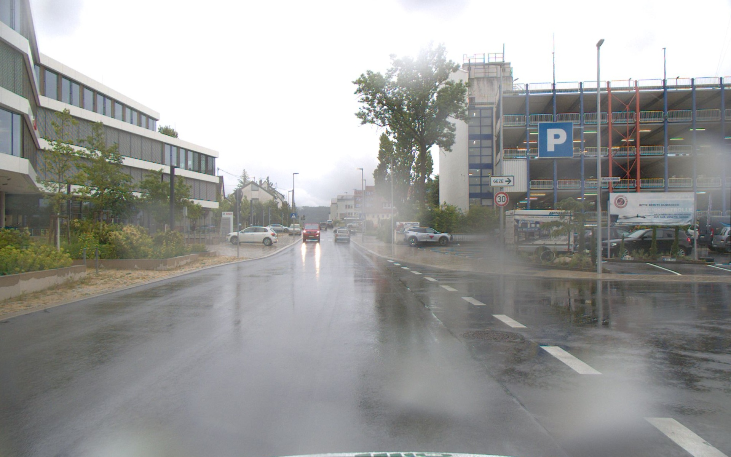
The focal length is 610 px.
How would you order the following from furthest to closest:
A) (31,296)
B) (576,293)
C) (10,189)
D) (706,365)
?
(10,189) → (576,293) → (31,296) → (706,365)

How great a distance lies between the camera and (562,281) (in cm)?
2333

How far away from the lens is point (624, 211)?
27.3 m

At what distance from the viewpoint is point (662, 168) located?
67411mm

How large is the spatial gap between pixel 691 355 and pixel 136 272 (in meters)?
17.2

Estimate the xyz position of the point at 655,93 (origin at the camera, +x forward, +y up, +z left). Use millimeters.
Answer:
(59726, 12172, -27550)

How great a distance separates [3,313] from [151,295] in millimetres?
11274

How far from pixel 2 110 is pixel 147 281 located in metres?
32.8

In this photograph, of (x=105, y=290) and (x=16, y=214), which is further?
(x=16, y=214)

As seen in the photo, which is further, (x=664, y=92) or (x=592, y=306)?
(x=664, y=92)

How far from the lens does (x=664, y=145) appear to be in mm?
59342

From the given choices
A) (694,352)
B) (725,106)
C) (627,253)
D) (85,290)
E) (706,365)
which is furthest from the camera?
(725,106)

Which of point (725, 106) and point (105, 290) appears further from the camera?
point (725, 106)

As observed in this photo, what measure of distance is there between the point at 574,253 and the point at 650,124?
1648 inches

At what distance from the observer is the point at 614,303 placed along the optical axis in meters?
27.3

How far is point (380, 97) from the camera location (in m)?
58.8

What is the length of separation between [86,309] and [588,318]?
60.7ft

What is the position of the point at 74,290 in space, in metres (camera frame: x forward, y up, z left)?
(14.76, -1.50, 7.13)

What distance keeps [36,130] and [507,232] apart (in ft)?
144

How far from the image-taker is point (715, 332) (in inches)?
359

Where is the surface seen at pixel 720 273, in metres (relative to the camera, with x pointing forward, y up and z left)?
(22.06, -1.65, -12.53)

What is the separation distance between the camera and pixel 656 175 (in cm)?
7235

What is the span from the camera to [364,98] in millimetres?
59544
